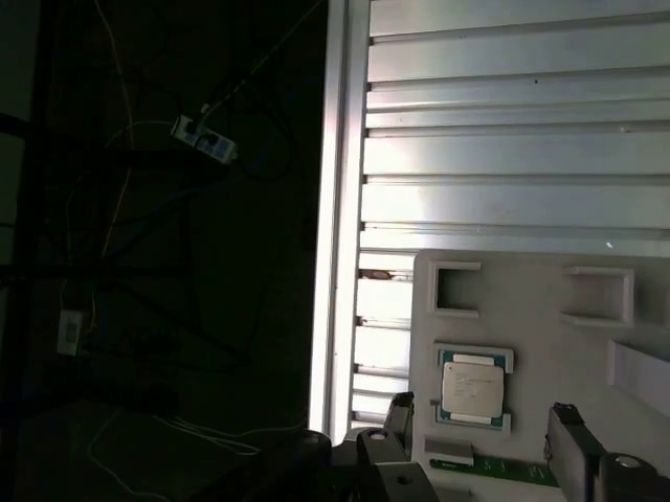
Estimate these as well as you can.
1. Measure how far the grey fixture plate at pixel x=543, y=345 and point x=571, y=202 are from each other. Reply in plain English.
That's roughly 10.8 cm.
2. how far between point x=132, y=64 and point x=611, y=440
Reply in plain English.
About 154.3 cm apart.
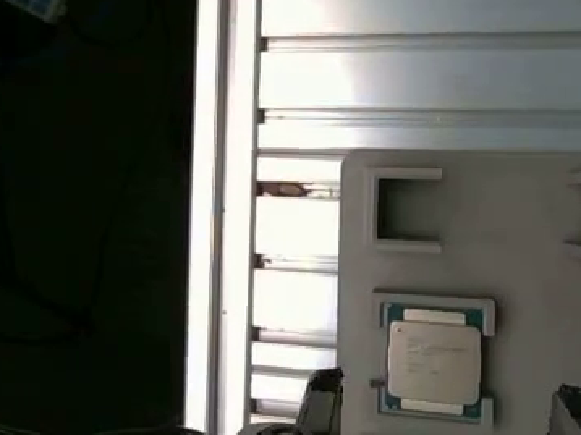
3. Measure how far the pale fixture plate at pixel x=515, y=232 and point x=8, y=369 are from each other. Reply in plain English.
That's roughly 115.3 cm.
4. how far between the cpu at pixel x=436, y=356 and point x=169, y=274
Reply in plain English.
About 89.0 cm apart.
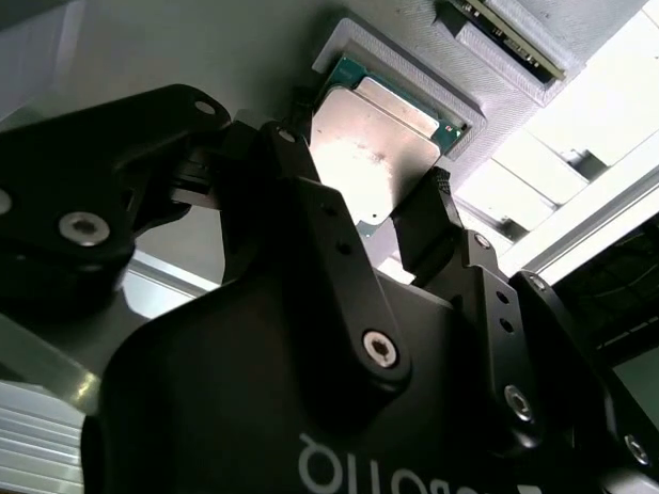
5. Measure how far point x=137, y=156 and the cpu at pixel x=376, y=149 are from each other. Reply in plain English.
That's roughly 8.5 cm.
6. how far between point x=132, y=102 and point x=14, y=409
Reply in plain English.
About 32.4 cm apart.
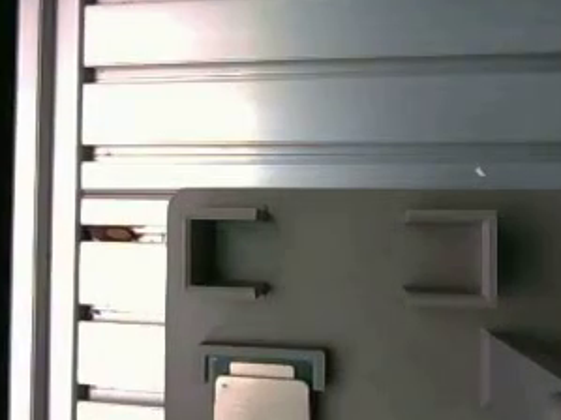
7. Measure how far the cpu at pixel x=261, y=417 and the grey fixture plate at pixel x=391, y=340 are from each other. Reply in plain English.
That's roughly 6.6 cm.
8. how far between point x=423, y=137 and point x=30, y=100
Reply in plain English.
About 19.0 cm apart.
